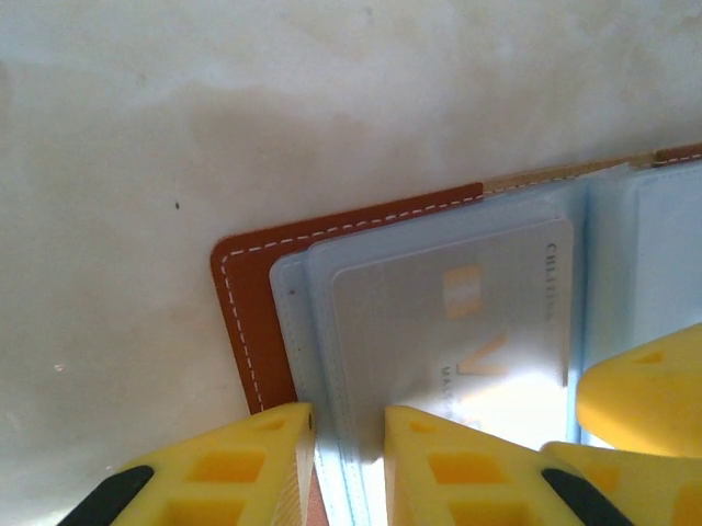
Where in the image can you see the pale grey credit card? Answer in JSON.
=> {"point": [460, 312]}
